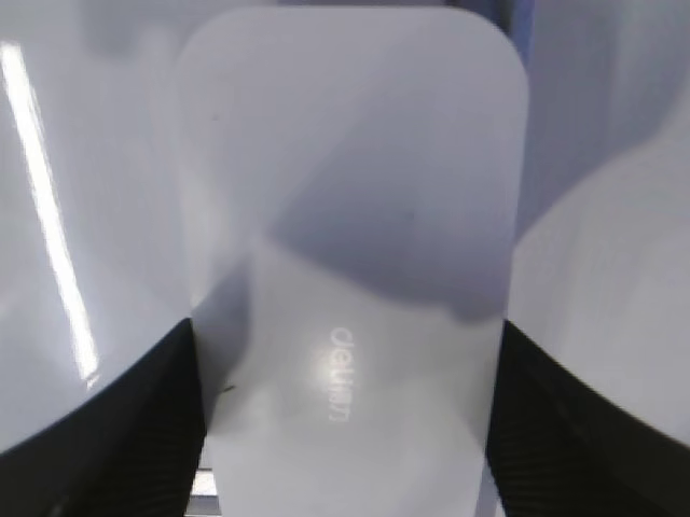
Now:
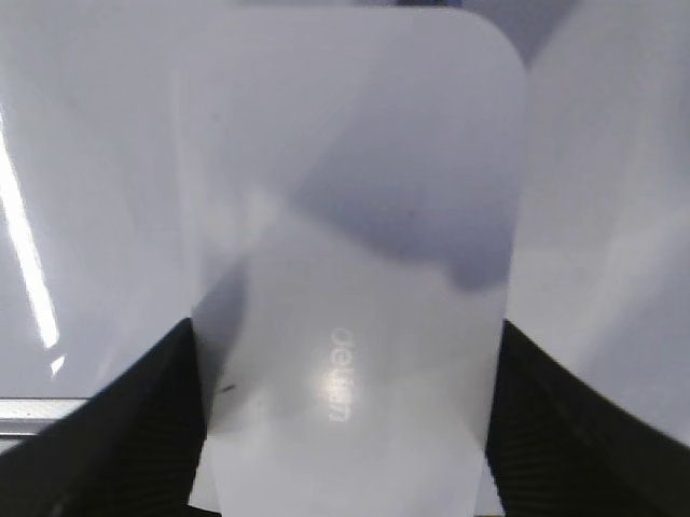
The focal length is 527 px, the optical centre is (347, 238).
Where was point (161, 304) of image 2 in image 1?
[140, 348]
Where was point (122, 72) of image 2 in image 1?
[74, 48]
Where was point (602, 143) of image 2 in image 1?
out of view
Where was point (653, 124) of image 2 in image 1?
out of view
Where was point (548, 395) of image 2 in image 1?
on the gripper
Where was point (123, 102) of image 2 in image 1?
[77, 88]
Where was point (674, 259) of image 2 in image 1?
out of view
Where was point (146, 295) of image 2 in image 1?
[121, 337]
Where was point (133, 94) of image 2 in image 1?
[89, 76]
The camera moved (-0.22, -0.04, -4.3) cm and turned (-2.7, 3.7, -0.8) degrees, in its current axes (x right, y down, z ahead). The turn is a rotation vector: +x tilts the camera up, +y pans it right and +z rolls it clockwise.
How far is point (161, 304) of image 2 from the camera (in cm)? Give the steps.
Same point in image 1: (140, 348)
Lens distortion: small
Corrected for the turn = (140, 348) rotated by (2.7, -3.7, 0.8) degrees = (100, 322)
Disparity in x = 100 - 161 = -61 px
Pixels from centre = 100 - 347 = -247 px
Depth = (focal length * move right - pixels from centre * move ahead) / disparity = (527 * (-0.22) - (-247) * (-4.3)) / (-61) = (-115.94 - 1062.1) / (-61) = -1178.04 / (-61) = 19.3 cm
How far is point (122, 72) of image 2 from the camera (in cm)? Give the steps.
Same point in image 1: (74, 48)
Lens distortion: small
Corrected for the turn = (74, 48) rotated by (2.7, -3.7, 0.8) degrees = (27, 7)
Disparity in x = 27 - 122 = -95 px
Pixels from centre = 27 - 347 = -320 px
Depth = (focal length * move right - pixels from centre * move ahead) / disparity = (527 * (-0.22) - (-320) * (-4.3)) / (-95) = (-115.94 - 1376) / (-95) = -1491.94 / (-95) = 15.7 cm
